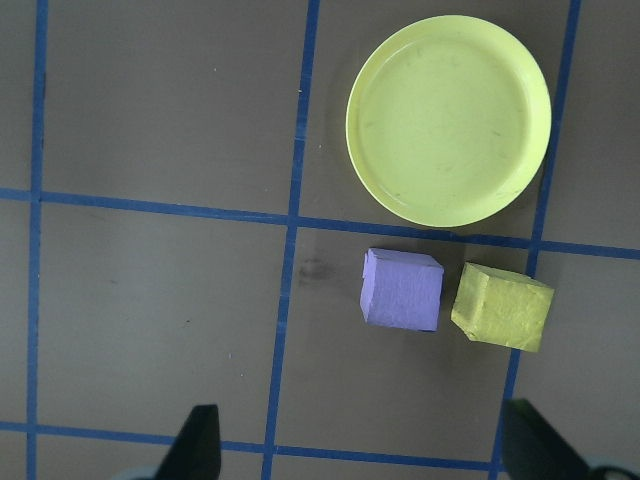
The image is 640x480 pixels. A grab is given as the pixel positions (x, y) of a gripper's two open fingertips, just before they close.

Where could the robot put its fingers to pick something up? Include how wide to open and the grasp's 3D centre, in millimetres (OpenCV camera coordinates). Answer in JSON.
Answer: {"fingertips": [[486, 346], [516, 260]], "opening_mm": 85, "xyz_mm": [164, 60, 428]}

